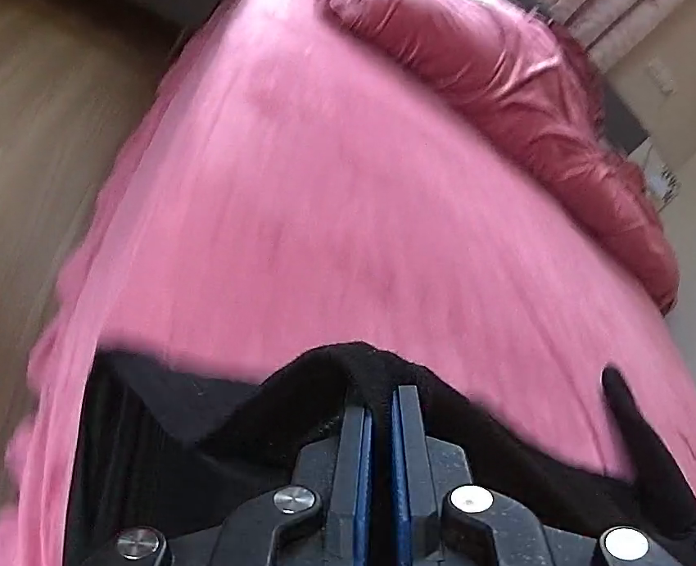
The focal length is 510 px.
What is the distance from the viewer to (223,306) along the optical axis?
1.162 ft

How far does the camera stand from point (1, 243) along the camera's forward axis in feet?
2.359

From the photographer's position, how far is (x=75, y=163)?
0.934 m

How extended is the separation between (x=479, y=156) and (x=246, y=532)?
3.602 feet

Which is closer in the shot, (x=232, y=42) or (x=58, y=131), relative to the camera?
(x=232, y=42)

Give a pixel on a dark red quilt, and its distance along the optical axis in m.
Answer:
(499, 77), 1.159 m

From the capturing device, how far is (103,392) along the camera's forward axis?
0.255 meters

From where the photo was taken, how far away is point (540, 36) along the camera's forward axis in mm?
1342

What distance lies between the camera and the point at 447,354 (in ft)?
1.634

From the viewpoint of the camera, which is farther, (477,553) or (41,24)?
(41,24)

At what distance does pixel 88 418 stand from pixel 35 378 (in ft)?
1.168

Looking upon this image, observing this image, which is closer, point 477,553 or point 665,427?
point 477,553

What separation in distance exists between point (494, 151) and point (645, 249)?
2.371ft

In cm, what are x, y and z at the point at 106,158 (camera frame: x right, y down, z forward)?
(-53.9, -26.9, 100.3)

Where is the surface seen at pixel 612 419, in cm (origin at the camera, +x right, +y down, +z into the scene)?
(39.5, 21.1, 66.6)

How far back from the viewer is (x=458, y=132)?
1086 mm

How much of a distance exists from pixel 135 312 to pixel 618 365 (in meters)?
0.870

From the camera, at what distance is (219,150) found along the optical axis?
0.471 metres

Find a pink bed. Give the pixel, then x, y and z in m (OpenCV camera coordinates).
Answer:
(327,183), at (-0.024, -0.110, 0.555)
